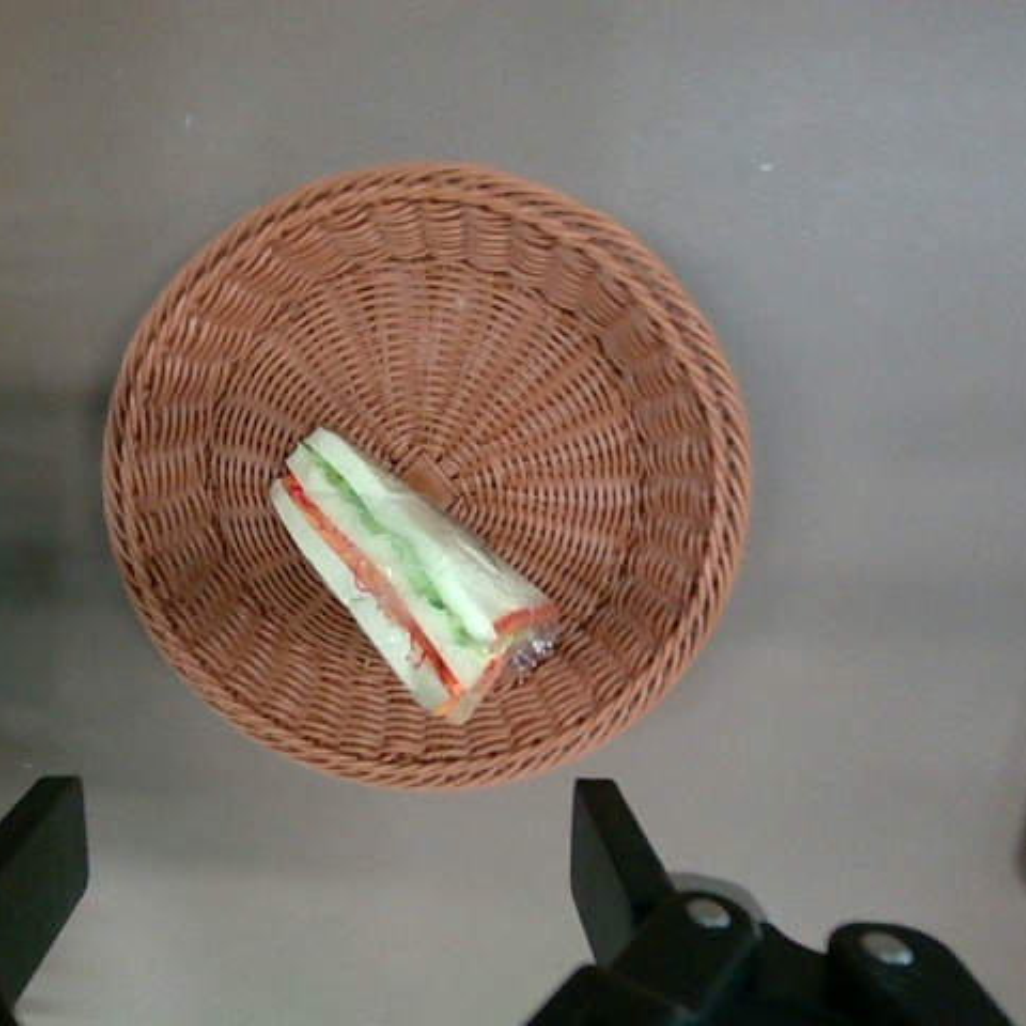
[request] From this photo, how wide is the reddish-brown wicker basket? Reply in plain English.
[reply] Maybe 29.2 cm.
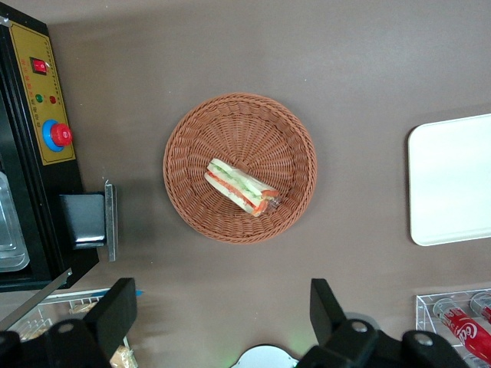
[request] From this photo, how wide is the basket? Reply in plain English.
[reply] Maybe 29.5 cm.
